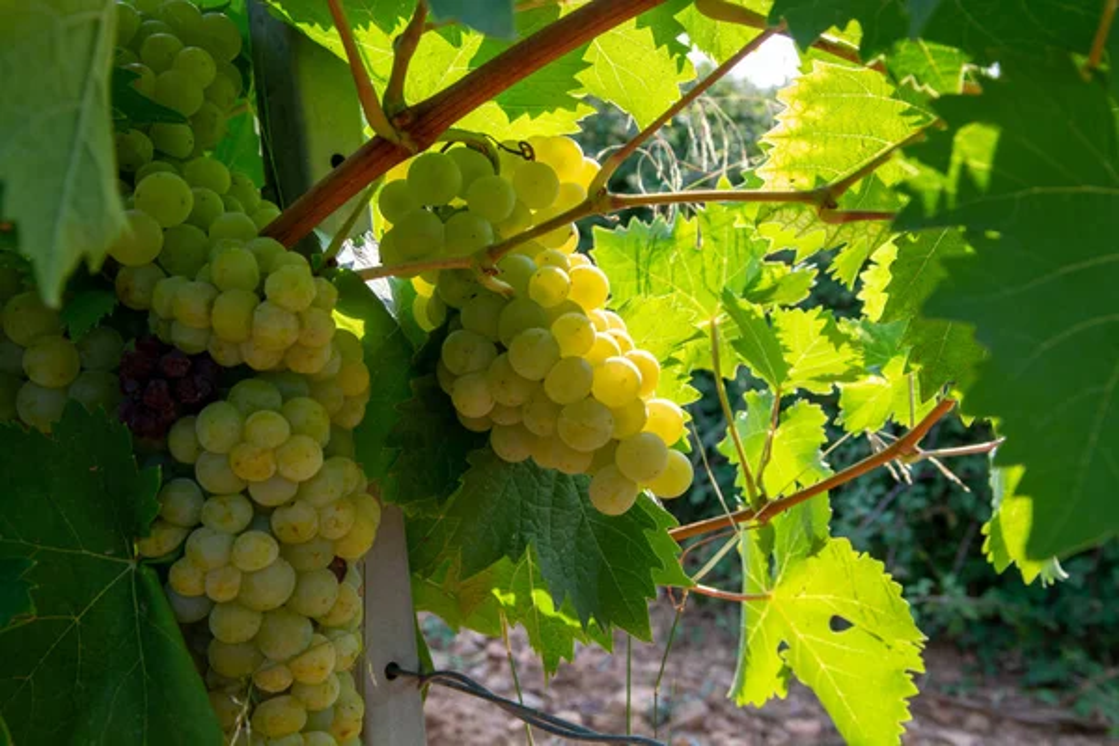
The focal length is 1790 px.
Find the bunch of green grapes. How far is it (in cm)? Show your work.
Location: (562, 377)
Edges: (461, 273), (674, 497)
Span in the image = √((674 − 461)² + (497 − 273)²) = 309 px
Physical span ≈ 10.6 cm
Depth = focal length × physical span / span in the image = 1790 × 10.6 / 309 = 61.4 cm
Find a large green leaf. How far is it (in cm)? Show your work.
Location: (558, 539)
Edges: (446, 506), (685, 584)
Span in the image = √((685 − 446)² + (584 − 506)²) = 251 px
Physical span ≈ 9.2 cm
Depth = focal length × physical span / span in the image = 1790 × 9.2 / 251 = 65.6 cm
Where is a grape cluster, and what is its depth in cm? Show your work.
Location: (163, 386)
Edges: (120, 411), (213, 360)
Span in the image = √((213 − 120)² + (411 − 360)²) = 106 px
Physical span ≈ 3.5 cm
Depth = focal length × physical span / span in the image = 1790 × 3.5 / 106 = 59.1 cm
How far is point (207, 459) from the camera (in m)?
0.578
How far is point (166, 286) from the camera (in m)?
0.585
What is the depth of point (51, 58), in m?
0.452
